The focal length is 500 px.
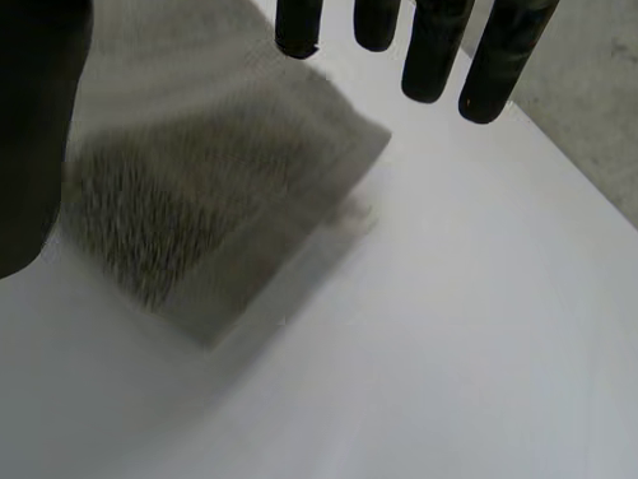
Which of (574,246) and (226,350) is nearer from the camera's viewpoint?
(226,350)

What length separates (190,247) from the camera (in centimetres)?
18.9

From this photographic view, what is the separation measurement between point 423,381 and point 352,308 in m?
0.046

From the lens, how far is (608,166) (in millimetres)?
583

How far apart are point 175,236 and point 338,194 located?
10.3 cm

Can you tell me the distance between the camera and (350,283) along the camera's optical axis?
234 mm

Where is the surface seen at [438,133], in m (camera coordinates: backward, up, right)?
(-0.393, 0.083, 0.092)

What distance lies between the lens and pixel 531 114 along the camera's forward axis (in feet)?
1.943

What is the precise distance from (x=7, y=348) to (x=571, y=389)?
11.70 inches

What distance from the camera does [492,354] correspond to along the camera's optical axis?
10.76 inches

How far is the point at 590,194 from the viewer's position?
0.559m

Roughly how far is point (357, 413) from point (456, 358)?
76mm

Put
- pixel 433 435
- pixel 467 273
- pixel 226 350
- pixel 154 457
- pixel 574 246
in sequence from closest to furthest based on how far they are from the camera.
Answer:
1. pixel 154 457
2. pixel 226 350
3. pixel 433 435
4. pixel 467 273
5. pixel 574 246

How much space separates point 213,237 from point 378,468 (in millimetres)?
107

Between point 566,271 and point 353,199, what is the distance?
0.212 metres

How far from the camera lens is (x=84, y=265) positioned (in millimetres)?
157

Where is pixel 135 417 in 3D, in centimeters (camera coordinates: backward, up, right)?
(-14.5, -5.2, -5.4)

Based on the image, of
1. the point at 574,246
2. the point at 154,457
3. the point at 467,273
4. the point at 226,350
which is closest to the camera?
the point at 154,457

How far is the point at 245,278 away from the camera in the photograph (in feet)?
0.651

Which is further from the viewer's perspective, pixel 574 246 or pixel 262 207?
pixel 574 246

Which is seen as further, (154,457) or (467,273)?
(467,273)

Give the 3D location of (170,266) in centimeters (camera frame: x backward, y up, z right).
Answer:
(-17.9, -1.0, -5.4)

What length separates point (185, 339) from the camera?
168mm
